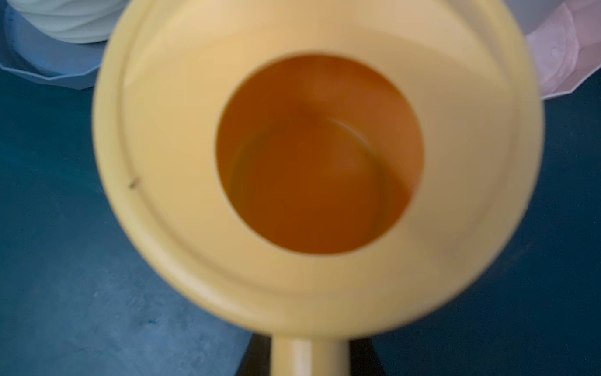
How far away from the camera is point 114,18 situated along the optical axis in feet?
0.585

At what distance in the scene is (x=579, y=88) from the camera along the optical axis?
0.224 meters

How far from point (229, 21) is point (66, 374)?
199 millimetres

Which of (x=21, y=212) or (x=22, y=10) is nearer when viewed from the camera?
(x=22, y=10)

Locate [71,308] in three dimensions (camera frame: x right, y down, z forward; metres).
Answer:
(-0.134, 0.065, 0.174)

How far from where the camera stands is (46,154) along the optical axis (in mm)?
193

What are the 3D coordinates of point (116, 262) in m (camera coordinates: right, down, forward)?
(-0.112, 0.042, 0.181)

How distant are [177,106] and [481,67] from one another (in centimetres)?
7.0

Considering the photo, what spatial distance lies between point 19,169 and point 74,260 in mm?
72

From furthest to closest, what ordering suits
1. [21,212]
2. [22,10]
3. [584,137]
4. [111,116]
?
[584,137] > [21,212] > [22,10] > [111,116]

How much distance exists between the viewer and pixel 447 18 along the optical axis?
0.068 metres

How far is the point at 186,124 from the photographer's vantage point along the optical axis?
64mm

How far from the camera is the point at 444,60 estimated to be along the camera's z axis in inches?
2.71

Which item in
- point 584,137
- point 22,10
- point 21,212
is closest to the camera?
point 22,10

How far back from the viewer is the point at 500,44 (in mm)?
65

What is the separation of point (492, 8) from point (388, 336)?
0.535 ft

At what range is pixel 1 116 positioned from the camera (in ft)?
0.649

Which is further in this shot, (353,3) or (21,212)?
(21,212)

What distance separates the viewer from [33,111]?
0.200 m

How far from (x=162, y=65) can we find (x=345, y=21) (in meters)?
0.045

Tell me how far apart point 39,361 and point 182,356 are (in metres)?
0.079

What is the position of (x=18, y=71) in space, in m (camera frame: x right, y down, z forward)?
(-0.180, -0.069, 0.179)

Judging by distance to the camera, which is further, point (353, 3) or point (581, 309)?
point (581, 309)
